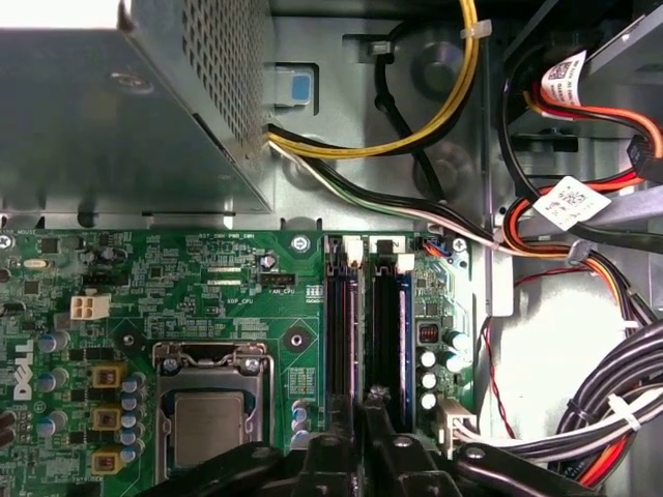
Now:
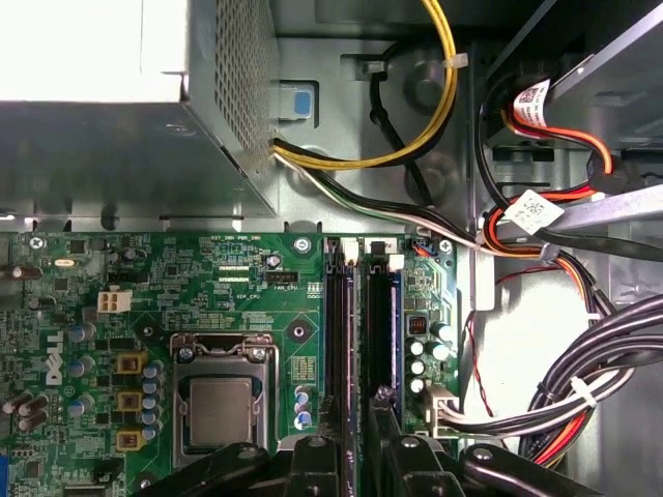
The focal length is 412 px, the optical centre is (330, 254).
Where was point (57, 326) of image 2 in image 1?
[27, 334]
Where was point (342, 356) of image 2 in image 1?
[344, 368]
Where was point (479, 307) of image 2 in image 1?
[496, 312]
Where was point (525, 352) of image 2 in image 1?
[546, 362]
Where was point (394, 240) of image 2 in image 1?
[402, 239]
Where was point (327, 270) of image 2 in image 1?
[328, 272]
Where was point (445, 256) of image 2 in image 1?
[459, 256]
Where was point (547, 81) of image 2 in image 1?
[583, 53]
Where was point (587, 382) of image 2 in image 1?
[628, 401]
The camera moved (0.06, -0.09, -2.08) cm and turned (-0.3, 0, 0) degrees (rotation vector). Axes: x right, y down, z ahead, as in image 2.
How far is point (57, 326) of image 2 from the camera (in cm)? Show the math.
Same point in image 1: (27, 334)
Lens distortion: small
With the camera's turn undone = (27, 334) rotated by (0.3, 0, 0) degrees = (27, 332)
Parallax in x = 27 - 57 = -30 px
Pixels from centre = 27 - 330 = -303 px
Depth = (focal length * move right - pixels from centre * move ahead) / parallax = (412 * 0.06 - (-303) * (-2.08)) / (-30) = (24.72 - 630.24) / (-30) = -605.52 / (-30) = 20.2 cm
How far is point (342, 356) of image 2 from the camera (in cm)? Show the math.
Same point in image 1: (344, 368)
Lens distortion: small
With the camera's turn undone = (344, 368) rotated by (0.3, 0, 0) degrees = (344, 366)
Parallax in y = 366 - 356 = 10 px
Pixels from centre = 366 - 254 = 112 px
Depth = (focal length * move down - pixels from centre * move ahead) / parallax = (412 * (-0.09) - 112 * (-2.08)) / 10 = (-37.08 - (-232.96)) / 10 = 195.88 / 10 = 19.6 cm
